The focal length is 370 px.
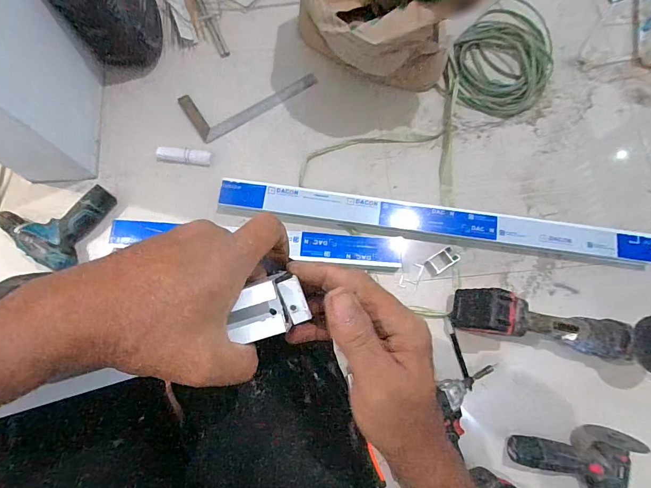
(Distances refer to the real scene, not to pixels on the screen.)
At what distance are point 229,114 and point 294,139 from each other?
0.162m

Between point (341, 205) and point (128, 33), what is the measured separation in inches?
21.85

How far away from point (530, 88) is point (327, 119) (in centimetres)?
45.9

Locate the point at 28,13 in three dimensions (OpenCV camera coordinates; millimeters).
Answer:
(-499, -388, 619)

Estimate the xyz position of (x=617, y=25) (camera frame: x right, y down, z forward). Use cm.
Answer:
(72.0, -53.9, 91.1)

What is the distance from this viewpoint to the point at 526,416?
2.358ft

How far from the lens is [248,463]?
0.338 metres

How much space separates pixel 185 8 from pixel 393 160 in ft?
2.048

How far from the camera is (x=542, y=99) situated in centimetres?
83.6

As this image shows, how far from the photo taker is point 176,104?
85.4 centimetres

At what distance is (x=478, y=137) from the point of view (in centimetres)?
83.2

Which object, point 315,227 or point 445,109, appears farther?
point 445,109

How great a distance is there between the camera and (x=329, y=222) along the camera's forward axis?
0.767 m

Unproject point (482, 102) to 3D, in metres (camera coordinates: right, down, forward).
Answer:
(0.364, -0.328, 0.858)

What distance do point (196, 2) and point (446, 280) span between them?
875mm

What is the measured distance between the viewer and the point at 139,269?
8.15 inches

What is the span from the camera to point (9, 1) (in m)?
0.584

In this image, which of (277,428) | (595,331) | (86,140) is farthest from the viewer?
(86,140)

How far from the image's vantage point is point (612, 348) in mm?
662

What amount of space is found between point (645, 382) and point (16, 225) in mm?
1236

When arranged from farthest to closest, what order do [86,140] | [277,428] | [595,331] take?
[86,140], [595,331], [277,428]

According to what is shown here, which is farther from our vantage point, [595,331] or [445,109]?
[445,109]
